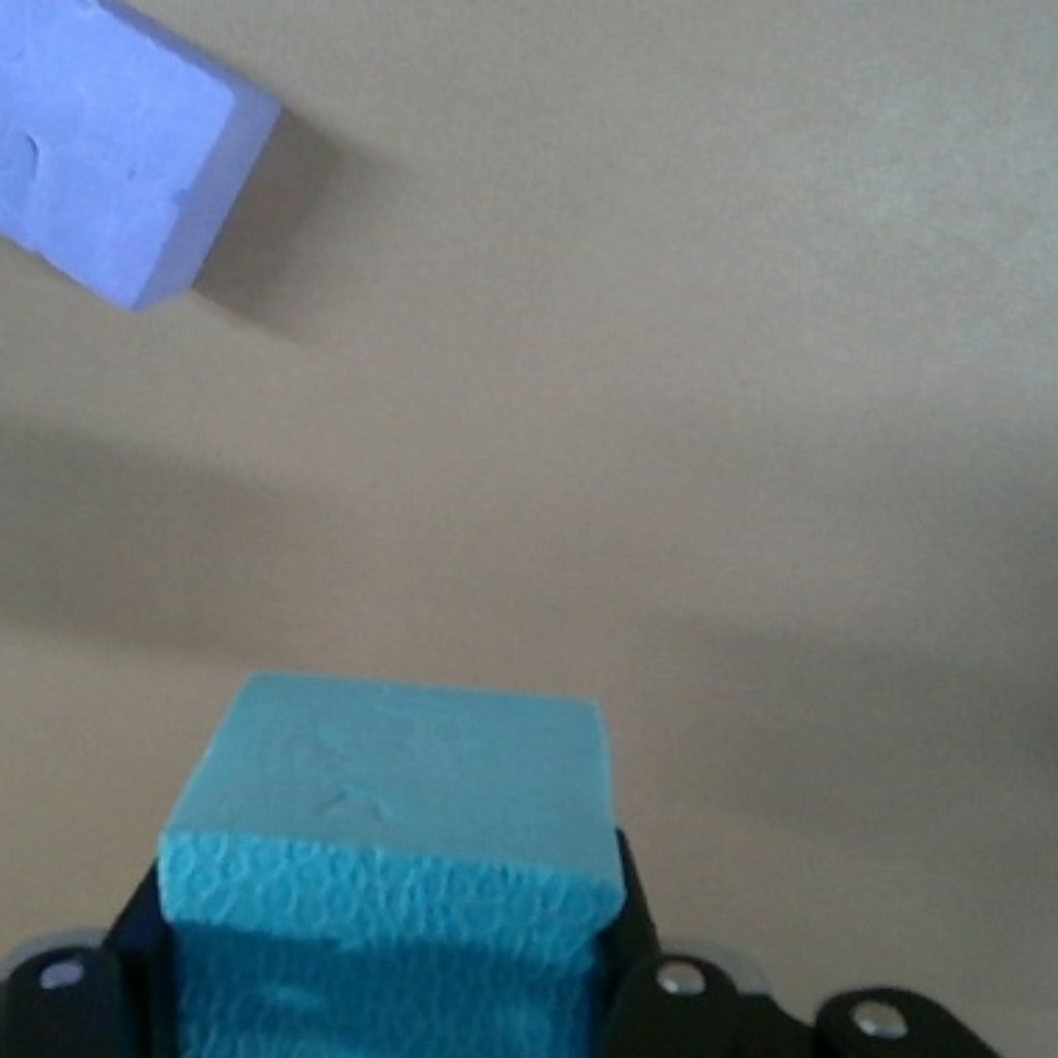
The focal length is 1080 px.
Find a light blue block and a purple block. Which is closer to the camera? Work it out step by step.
Light blue block: pixel (392, 884), depth ≈ 12.9 cm
Purple block: pixel (98, 143), depth ≈ 25.3 cm
Compare the depths: 12.9 < 25.3
Closer: light blue block
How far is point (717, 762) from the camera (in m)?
0.364
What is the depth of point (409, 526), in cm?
34.1
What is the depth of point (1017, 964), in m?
0.388
